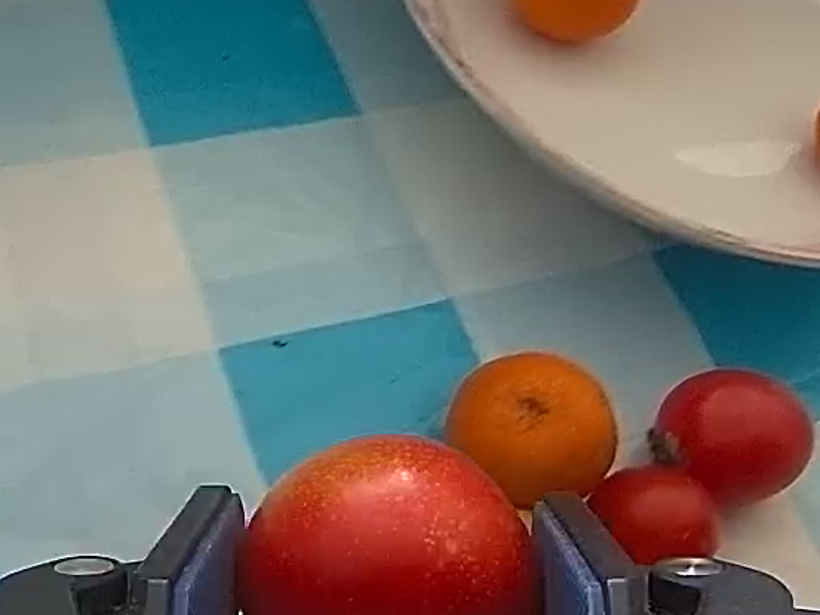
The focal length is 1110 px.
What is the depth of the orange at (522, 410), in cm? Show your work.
True size ≈ 3.2 cm
Opposite edges: (476, 368), (598, 481)
Size in the image = √((598 − 476)² + (481 − 368)²) = 166 px
Distance = focal length × true size / size in the image = 1110 × 3.2 / 166 = 21.4 cm
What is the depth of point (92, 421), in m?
0.214
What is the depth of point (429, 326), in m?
0.246
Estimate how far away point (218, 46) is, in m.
0.282
